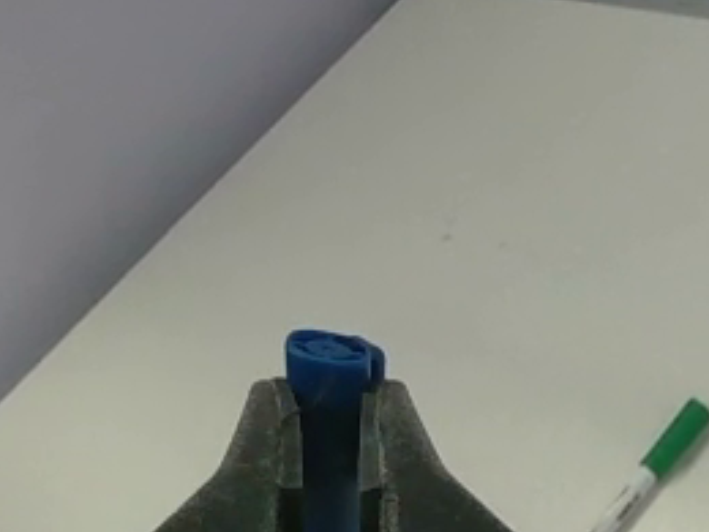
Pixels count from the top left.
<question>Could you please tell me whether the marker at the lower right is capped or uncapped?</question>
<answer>The marker is capped.</answer>
<question>Give me the range from the camera to the spot seen at (328, 361). (Unit: cm) Roughly is fine.</question>
<answer>14 centimeters</answer>
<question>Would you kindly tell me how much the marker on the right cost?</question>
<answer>I can't tell from the photo.</answer>
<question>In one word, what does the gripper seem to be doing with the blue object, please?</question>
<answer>Grasping</answer>
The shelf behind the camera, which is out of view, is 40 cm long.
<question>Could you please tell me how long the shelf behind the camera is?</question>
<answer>40 cm</answer>
<question>Report the depth value at the capped pen seen at (631, 500). (Unit: cm) Roughly is fine.</question>
<answer>47 centimeters</answer>
